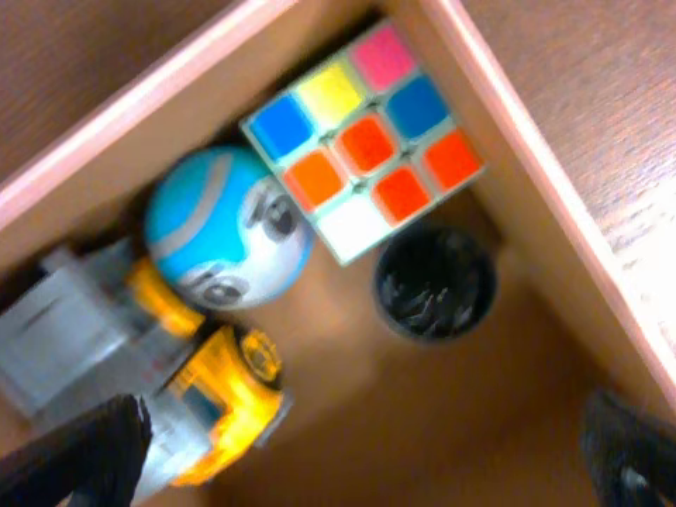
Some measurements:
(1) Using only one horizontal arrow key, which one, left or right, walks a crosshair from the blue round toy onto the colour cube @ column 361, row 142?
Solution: right
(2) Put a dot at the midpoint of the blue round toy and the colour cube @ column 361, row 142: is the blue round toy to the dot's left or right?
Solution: left
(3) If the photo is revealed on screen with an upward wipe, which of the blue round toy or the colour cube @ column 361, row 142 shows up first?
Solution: the blue round toy
